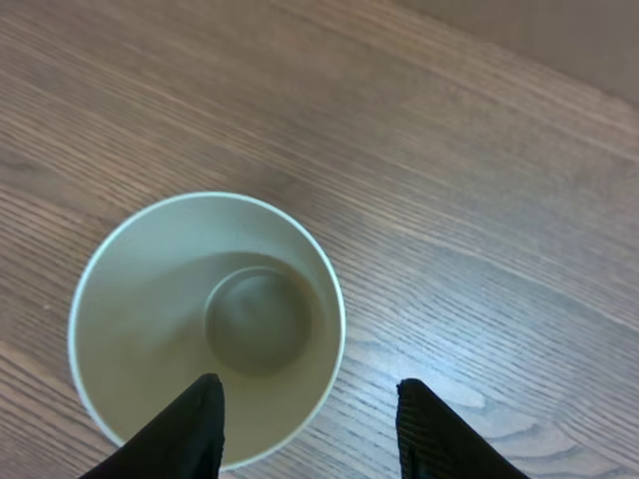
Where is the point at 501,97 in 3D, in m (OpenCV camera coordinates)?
(0.142, -0.111, 0.339)

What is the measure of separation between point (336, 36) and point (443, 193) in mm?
153

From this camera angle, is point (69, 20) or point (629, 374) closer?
point (629, 374)

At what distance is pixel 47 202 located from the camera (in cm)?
31.9

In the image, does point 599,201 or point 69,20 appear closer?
point 599,201

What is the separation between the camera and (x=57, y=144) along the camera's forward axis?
0.33 meters

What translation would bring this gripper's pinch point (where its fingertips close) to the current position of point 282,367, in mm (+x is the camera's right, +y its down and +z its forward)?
(-21, 48, 181)

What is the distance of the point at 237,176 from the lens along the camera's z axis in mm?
325

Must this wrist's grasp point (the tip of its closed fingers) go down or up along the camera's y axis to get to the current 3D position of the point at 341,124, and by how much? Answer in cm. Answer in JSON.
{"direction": "up", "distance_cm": 12.3}

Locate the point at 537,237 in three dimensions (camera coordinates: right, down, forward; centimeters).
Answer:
(16.0, -0.1, 32.0)

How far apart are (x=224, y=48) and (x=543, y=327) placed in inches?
12.66

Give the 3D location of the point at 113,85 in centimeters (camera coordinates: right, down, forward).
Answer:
(-16.2, -12.1, 33.7)

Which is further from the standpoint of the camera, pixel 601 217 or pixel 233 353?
pixel 601 217

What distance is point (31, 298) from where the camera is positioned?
1.005 feet

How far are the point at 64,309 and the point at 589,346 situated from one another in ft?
1.23

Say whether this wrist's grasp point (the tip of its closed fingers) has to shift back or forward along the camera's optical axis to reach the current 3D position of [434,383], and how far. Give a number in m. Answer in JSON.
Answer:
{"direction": "forward", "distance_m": 0.205}

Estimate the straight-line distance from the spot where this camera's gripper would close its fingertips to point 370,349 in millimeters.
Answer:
216

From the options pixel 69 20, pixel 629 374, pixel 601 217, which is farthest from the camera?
pixel 69 20

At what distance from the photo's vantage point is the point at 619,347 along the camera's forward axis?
306 millimetres

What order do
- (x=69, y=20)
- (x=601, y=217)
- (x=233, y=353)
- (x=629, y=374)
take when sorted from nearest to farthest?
1. (x=233, y=353)
2. (x=629, y=374)
3. (x=601, y=217)
4. (x=69, y=20)

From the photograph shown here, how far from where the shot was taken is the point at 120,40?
344 millimetres

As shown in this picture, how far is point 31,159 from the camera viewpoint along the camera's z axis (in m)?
0.33

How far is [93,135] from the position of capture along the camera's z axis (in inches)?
12.98

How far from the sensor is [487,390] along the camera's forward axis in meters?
0.30

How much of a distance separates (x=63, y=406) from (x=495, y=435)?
0.30 metres

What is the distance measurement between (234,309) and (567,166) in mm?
268

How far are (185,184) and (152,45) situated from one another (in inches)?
4.76
